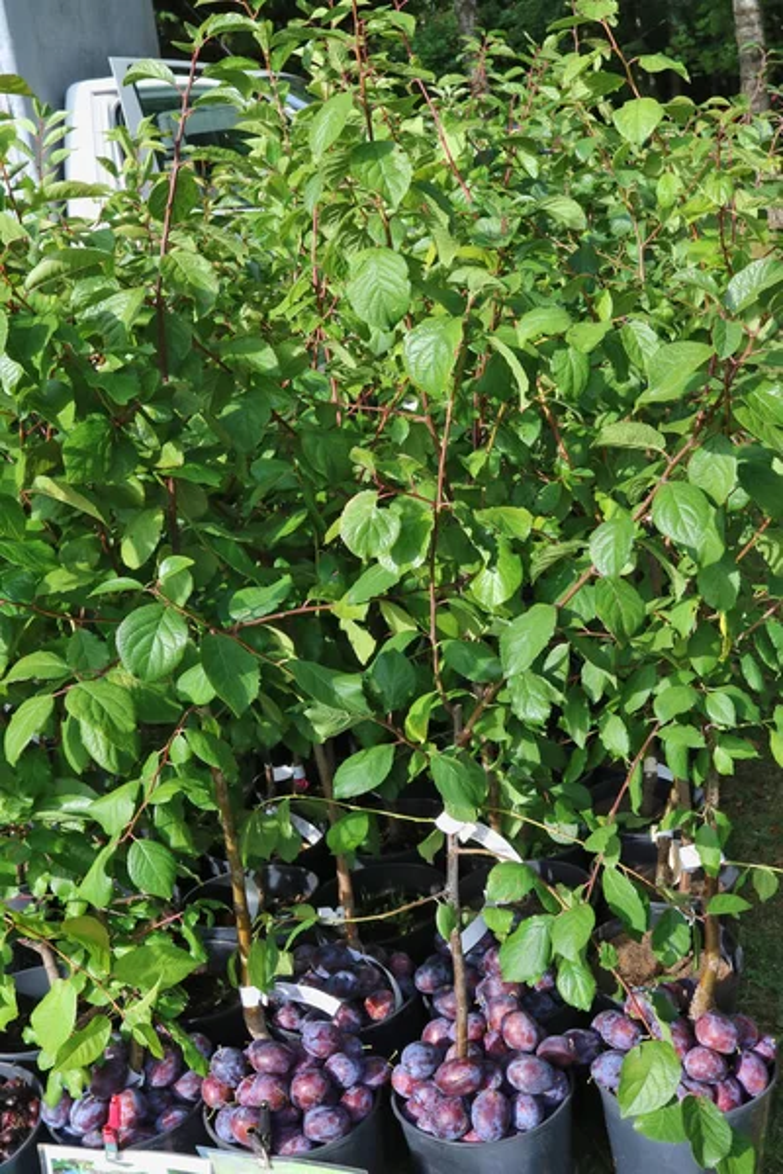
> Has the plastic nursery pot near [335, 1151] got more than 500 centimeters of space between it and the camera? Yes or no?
No.
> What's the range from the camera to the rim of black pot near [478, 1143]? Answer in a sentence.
The rim of black pot near [478, 1143] sits 249 centimeters from the camera.
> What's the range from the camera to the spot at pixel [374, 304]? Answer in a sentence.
The distance from the camera to the spot at pixel [374, 304] is 202 centimeters.
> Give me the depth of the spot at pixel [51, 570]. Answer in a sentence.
From the lens, the spot at pixel [51, 570] is about 218 centimeters away.
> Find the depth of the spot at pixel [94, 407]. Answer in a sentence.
The spot at pixel [94, 407] appears at a camera distance of 217 centimeters.
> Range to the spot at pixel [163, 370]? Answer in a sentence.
Seen from the camera, the spot at pixel [163, 370] lies at a depth of 220 centimeters.
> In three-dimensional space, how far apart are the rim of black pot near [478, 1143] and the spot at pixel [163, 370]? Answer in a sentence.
The vector from the rim of black pot near [478, 1143] to the spot at pixel [163, 370] has a length of 114 centimeters.
